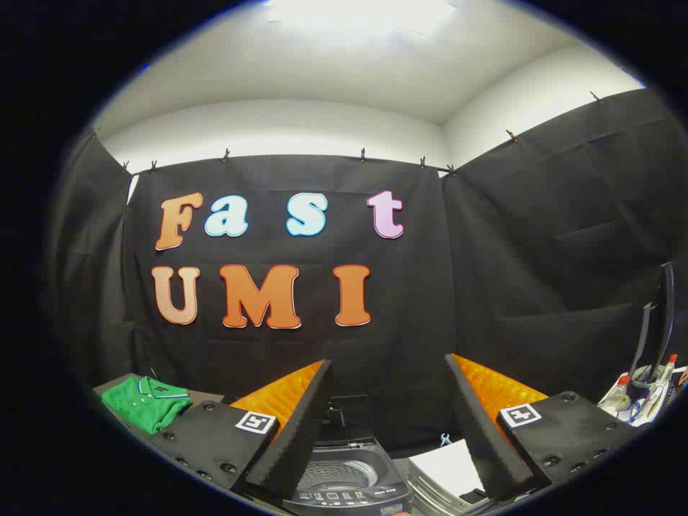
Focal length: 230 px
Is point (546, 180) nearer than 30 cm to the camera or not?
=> No
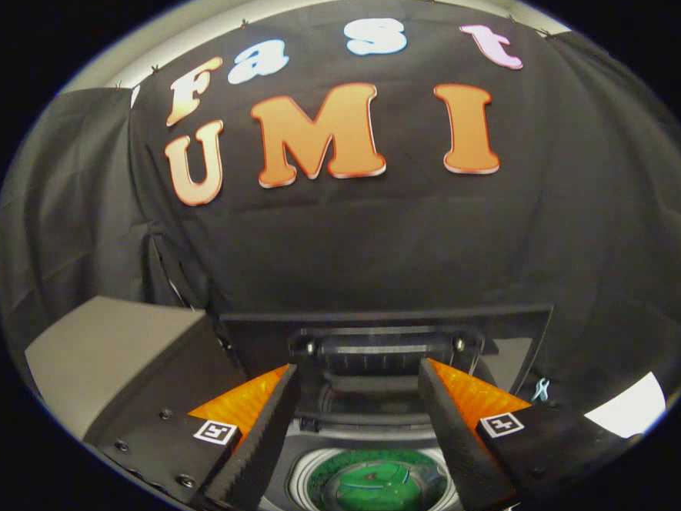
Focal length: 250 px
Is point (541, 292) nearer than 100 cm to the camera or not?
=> Yes
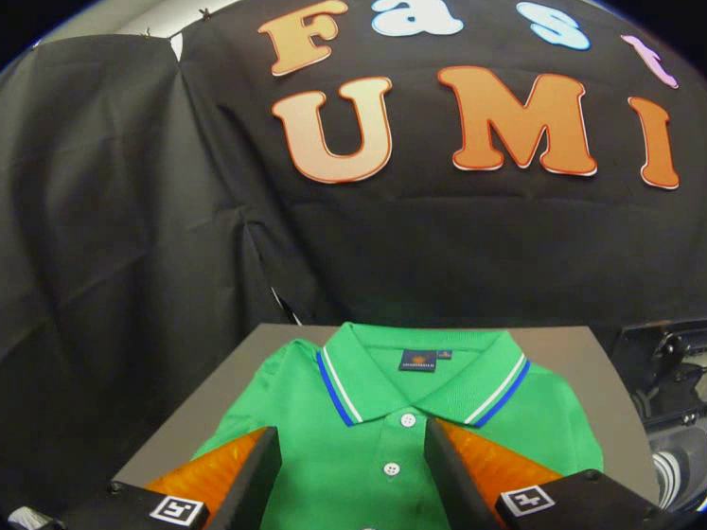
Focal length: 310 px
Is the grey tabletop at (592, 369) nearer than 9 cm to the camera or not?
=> No
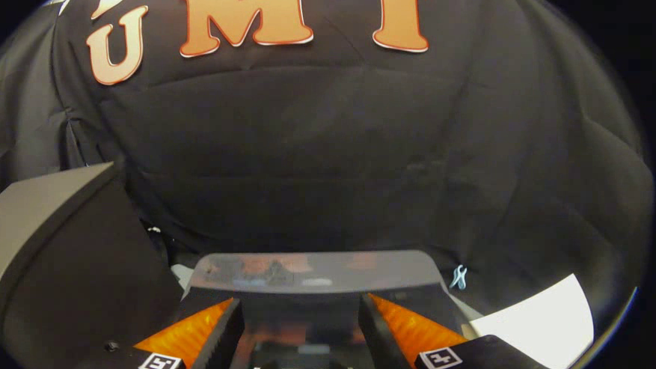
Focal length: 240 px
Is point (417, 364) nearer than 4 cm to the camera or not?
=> No
